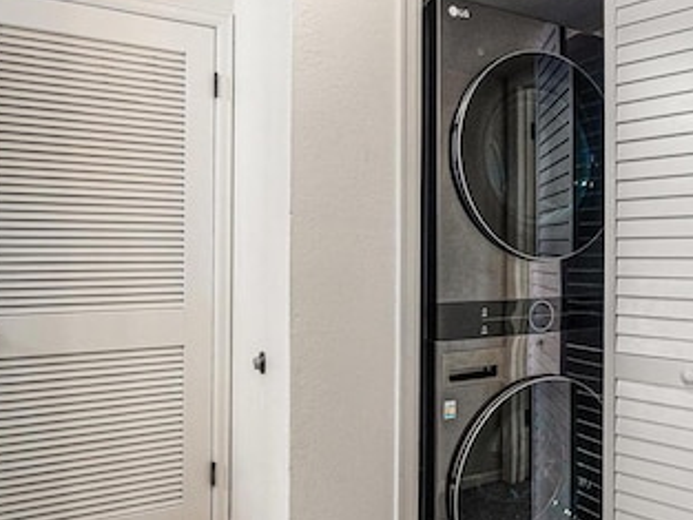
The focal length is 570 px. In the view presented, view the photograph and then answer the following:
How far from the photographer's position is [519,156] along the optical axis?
1.44 metres

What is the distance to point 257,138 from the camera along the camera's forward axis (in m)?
1.63

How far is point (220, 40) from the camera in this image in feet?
7.23

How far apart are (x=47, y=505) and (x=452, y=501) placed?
4.65ft

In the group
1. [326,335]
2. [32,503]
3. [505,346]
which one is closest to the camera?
[326,335]

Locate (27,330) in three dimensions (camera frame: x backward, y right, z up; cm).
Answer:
(-201, -100, -24)

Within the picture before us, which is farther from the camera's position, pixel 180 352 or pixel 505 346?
pixel 180 352

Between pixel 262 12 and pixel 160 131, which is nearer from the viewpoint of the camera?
pixel 262 12

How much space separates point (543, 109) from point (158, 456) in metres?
1.75

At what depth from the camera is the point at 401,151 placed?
1.23 metres

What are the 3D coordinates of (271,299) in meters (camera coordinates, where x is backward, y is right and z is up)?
(-1.34, -0.16, -0.09)

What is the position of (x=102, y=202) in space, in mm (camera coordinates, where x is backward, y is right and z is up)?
(-2086, -796, 187)

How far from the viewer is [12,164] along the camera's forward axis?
2.00 metres

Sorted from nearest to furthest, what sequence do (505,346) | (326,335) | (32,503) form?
(326,335), (505,346), (32,503)

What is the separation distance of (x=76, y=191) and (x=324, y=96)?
47.8 inches

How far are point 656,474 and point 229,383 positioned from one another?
147 cm

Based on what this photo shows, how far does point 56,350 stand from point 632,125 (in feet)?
6.28

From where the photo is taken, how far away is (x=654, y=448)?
137 cm

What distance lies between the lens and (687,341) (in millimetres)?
1314

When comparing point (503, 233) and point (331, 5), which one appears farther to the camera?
point (503, 233)

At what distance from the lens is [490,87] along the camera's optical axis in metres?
1.41

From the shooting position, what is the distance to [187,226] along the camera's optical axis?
218 cm

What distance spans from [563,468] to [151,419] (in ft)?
4.69
